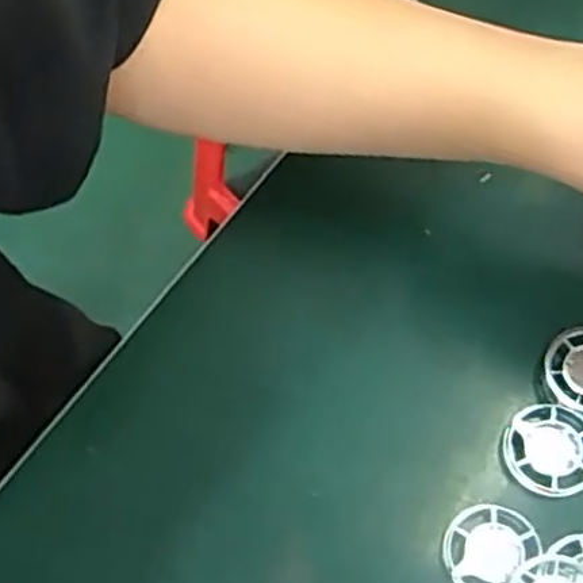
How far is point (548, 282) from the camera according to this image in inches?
16.26

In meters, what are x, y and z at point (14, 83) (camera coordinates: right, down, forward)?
(-0.107, -0.080, 0.333)

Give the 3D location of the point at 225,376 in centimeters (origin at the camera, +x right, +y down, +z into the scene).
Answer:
(-3.0, 3.8, 38.1)

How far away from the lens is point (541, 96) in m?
0.318

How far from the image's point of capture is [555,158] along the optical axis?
32.5 cm

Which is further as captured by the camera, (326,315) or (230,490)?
(326,315)

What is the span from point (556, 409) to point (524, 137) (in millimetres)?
119

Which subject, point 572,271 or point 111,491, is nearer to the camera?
point 111,491

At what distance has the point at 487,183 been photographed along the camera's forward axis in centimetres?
42.8

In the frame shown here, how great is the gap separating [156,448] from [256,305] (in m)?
0.080

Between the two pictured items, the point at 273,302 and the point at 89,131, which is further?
the point at 273,302

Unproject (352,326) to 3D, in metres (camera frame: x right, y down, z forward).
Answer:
(0.028, 0.017, 0.402)

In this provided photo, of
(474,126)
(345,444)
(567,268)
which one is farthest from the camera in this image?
(567,268)

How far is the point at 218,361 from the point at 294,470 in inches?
2.33

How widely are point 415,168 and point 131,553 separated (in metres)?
0.226

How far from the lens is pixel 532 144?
327mm

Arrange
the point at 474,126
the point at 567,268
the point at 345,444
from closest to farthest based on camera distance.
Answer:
the point at 474,126 → the point at 345,444 → the point at 567,268

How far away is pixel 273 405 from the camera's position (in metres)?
0.380

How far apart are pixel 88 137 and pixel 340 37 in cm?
11.0

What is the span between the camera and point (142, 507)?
14.21 inches

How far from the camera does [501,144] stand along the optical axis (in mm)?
337

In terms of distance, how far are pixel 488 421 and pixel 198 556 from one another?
14.2 cm

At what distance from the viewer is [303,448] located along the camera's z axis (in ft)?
1.226
